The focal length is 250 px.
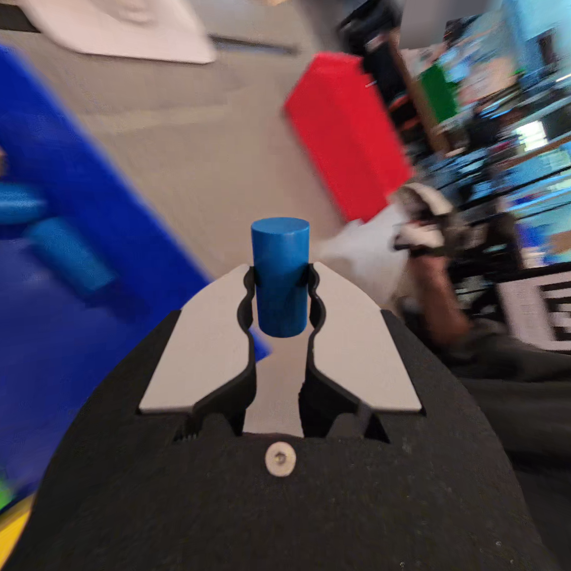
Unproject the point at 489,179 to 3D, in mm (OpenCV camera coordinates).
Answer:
(3239, -1675, 4000)

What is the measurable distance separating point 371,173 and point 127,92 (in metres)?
0.38

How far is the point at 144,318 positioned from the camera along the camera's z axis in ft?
0.78

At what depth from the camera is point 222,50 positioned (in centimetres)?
41.2

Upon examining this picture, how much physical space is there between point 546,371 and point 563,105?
5.43m

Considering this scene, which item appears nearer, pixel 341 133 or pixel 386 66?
pixel 341 133

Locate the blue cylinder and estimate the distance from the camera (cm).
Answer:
(280, 276), 12.0 cm

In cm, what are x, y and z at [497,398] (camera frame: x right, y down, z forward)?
(34.4, 18.4, 41.0)

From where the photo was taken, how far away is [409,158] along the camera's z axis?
2.98 metres

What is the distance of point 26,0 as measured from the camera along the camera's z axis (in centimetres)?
23.4

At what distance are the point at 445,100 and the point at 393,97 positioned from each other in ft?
1.90

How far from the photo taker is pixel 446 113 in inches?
56.21

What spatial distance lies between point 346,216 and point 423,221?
146 mm

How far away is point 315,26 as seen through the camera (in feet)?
8.18

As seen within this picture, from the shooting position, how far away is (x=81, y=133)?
0.488ft

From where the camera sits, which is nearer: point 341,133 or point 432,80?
point 341,133

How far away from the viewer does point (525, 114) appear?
3.44 m

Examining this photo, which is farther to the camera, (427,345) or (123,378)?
(427,345)
